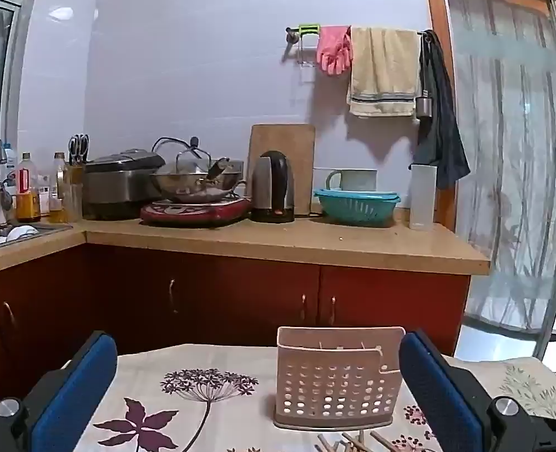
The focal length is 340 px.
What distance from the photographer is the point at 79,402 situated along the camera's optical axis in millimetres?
74

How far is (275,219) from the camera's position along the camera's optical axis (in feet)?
3.616

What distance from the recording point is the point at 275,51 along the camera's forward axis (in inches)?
50.67

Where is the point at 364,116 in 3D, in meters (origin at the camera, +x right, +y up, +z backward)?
(0.322, 0.406, -1.197)

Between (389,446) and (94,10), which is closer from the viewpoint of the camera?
(389,446)

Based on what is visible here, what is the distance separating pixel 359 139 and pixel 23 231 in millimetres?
1227

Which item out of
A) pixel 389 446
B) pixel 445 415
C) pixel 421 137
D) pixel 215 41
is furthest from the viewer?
pixel 215 41

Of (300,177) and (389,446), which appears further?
(300,177)

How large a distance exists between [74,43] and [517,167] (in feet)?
7.470

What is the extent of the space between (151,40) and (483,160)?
65.04 inches

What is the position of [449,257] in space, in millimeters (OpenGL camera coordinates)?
(394, -69, -712)

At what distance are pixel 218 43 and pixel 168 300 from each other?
1097mm

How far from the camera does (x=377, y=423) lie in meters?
0.440

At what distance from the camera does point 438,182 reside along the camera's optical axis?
1139 millimetres

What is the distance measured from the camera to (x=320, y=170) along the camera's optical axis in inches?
51.23

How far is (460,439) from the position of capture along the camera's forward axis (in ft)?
0.213

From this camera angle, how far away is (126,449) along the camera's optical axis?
36.1 centimetres

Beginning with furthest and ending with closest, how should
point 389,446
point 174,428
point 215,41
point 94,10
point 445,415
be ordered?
point 94,10
point 215,41
point 174,428
point 389,446
point 445,415

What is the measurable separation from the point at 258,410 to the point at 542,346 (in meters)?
1.638

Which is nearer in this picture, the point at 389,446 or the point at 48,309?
the point at 389,446

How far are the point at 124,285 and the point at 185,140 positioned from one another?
2.416ft

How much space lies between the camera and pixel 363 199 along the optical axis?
1.027 metres

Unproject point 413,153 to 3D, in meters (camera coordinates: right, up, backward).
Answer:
(0.526, 0.282, -1.233)
